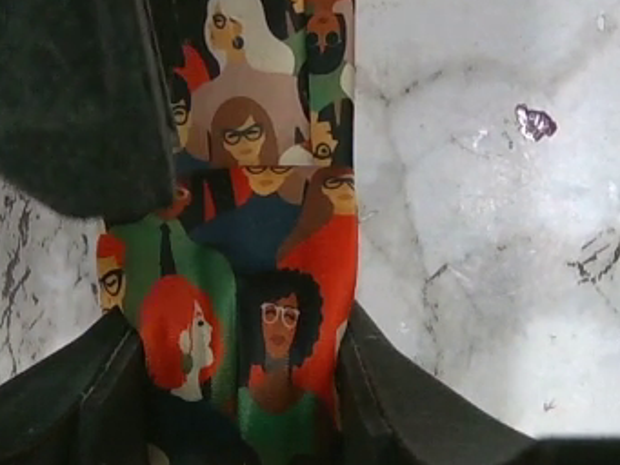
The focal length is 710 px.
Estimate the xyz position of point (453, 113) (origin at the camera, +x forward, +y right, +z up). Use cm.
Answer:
(16.2, 3.2, 2.7)

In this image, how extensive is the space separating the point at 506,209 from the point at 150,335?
8.6 centimetres

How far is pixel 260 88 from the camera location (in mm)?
151

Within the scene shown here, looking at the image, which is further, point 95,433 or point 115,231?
point 115,231

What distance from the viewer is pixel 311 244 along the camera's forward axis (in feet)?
0.399

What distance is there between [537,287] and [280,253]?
0.220ft

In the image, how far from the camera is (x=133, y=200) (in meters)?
0.073

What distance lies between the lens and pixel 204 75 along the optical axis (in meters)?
0.151

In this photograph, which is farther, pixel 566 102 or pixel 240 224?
pixel 566 102

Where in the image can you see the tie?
[257, 140]

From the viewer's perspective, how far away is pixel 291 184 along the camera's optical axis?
0.420 feet

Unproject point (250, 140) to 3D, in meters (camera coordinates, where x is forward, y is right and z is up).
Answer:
(0.151, -0.013, 0.019)

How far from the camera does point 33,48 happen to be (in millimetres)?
63

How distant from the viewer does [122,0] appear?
6.2cm

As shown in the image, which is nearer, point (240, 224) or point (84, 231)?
point (240, 224)

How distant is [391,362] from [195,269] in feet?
0.125

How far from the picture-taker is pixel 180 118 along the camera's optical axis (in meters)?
0.151

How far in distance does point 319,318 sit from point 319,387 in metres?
0.011
